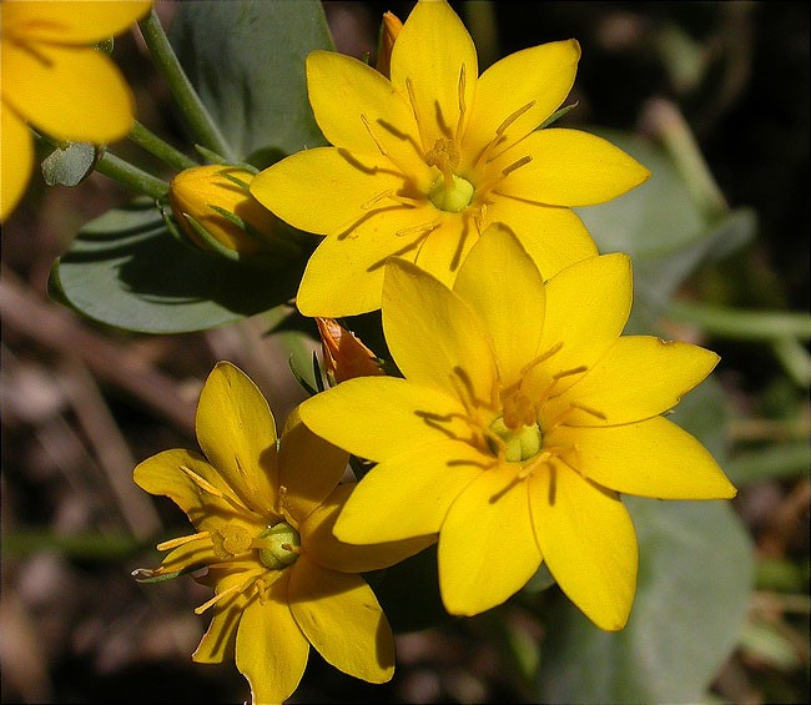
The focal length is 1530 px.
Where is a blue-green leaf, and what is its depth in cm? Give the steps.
Location: (162, 276)
Edge pixels: (55, 263), (292, 296)
Apparent span = √((292 - 55)² + (296 - 263)²) = 239 px
True span ≈ 1.4 cm
Distance from the camera = focal length × true span / apparent span = 1530 × 1.4 / 239 = 9.0 cm
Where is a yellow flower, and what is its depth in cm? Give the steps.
Location: (517, 428)
Edge pixels: (386, 335), (708, 537)
Apparent span = √((708 - 386)² + (537 - 335)²) = 380 px
True span ≈ 1.8 cm
Distance from the camera = focal length × true span / apparent span = 1530 × 1.8 / 380 = 7.2 cm
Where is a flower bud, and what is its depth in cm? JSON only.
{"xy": [221, 210], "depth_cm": 7.8}
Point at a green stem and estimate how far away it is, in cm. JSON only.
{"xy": [182, 87], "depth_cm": 8.5}
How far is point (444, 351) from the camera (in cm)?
7.3
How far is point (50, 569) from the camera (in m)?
0.125
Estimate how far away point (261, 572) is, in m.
0.076
